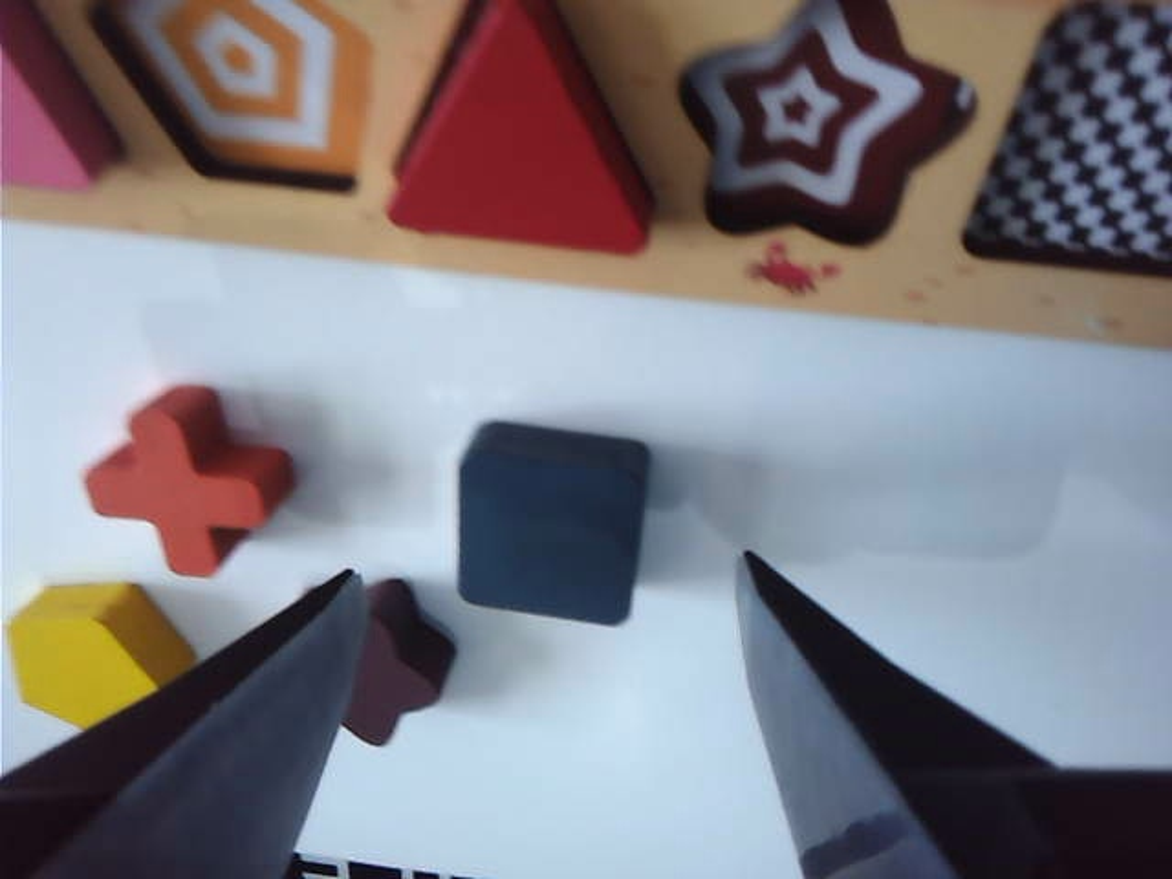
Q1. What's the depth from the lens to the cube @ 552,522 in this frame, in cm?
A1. 14 cm.

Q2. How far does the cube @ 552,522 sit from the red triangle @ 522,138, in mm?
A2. 66 mm.

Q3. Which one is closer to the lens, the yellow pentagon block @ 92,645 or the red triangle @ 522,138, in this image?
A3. The red triangle.

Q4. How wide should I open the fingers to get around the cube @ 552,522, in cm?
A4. 3 cm.

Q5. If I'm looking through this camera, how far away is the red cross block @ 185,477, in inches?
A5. 6 in.

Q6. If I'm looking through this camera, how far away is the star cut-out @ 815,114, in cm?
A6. 11 cm.

